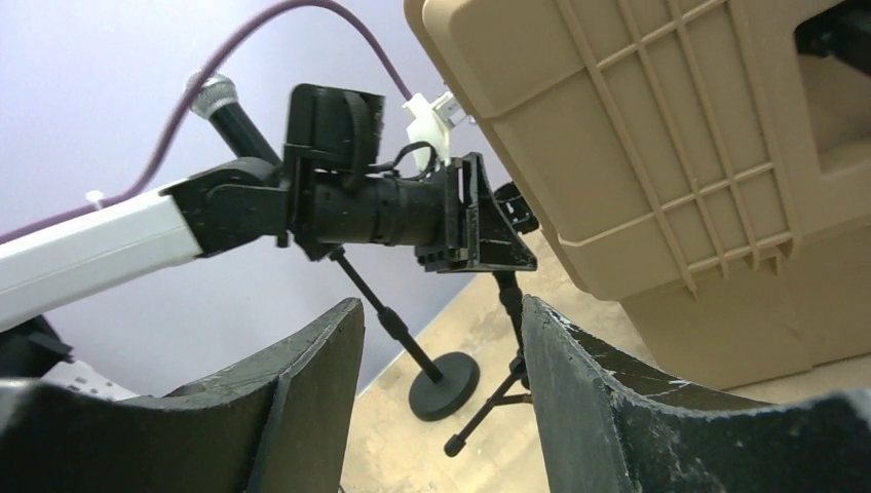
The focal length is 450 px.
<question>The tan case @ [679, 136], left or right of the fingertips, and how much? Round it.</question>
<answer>right: 11 cm</answer>
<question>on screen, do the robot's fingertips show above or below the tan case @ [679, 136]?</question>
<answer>below</answer>
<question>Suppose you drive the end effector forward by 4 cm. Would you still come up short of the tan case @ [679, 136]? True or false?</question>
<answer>true</answer>
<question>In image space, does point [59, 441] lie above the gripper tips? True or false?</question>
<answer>false</answer>
